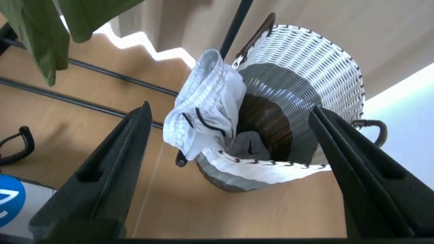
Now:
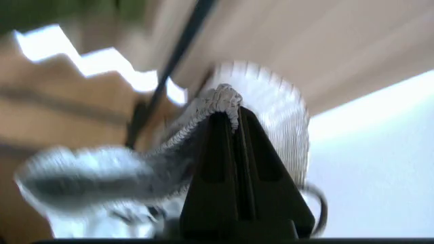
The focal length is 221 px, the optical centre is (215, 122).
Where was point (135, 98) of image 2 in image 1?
hidden
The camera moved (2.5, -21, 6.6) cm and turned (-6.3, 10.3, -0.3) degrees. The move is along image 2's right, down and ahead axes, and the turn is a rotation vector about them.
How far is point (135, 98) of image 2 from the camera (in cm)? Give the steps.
Match in image 1: hidden, so can't triangulate
Estimated depth ≈ 77.3 cm
